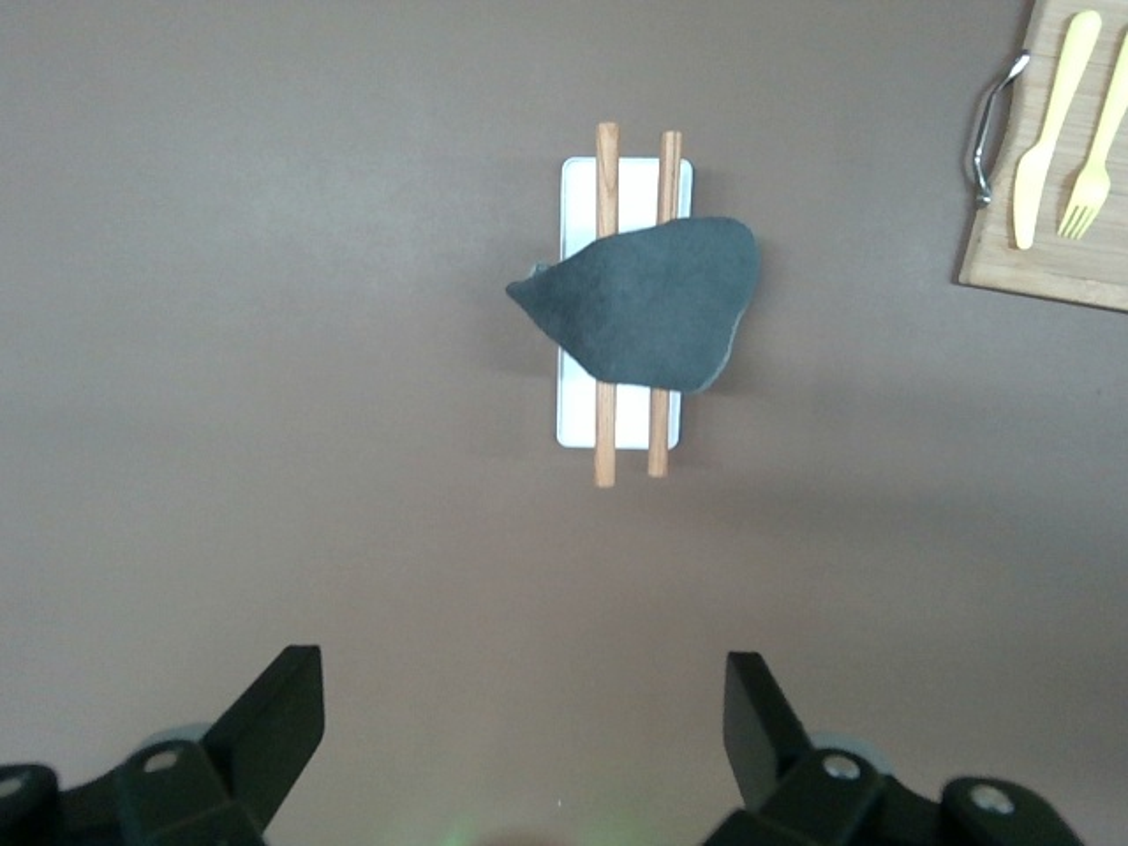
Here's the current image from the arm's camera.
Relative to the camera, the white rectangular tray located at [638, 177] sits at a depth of 56.1cm.
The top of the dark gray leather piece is 14.0cm above the table.
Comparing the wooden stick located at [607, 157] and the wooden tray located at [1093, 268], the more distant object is the wooden tray.
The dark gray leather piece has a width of 10.4cm.
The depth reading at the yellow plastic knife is 52.0cm.
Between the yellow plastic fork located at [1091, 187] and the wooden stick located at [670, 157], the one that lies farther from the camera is the yellow plastic fork.
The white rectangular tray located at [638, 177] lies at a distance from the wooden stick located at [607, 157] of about 12.7cm.
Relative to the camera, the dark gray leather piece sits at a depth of 46.2cm.
